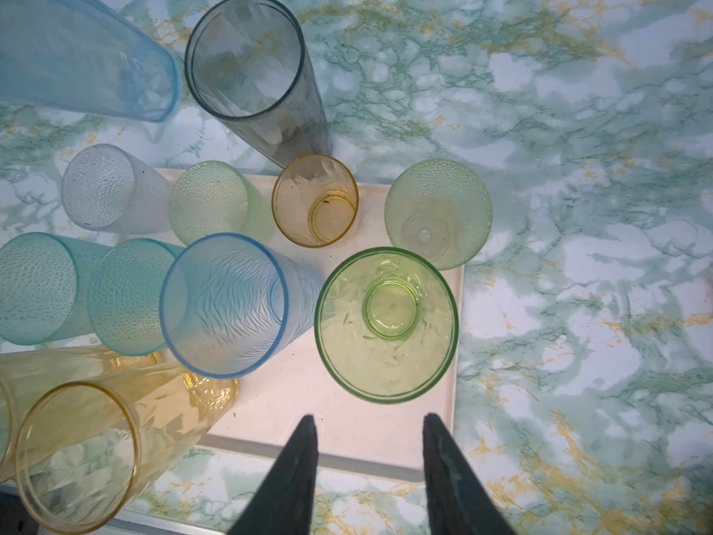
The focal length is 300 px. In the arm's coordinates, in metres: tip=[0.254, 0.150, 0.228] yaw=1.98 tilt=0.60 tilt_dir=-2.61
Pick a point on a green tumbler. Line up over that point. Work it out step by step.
Green tumbler: pixel (387, 324)
Going straight down, the gripper lands at: (383, 341)
Gap right in the image: about 0.004 m
Gap up in the image: about 0.016 m
Image right, in the arm's axes = (cos(yaw), sin(yaw)) = (cos(1.98), sin(1.98)) = (-0.398, 0.917)
Image up, in the arm's axes = (-sin(yaw), cos(yaw)) = (-0.917, -0.398)
Move = gap right * image right + gap up * image up = 0.004 * (-0.398, 0.917) + 0.016 * (-0.917, -0.398) = (-0.016, -0.003) m
New position = tip + move = (0.254, 0.150) + (-0.016, -0.003) = (0.238, 0.147) m
Distance to move = sqrt((-0.016)^2 + (-0.003)^2) = 0.016 m
Already lined up (within 0.02 m)? 0.016 < 0.02, so yes
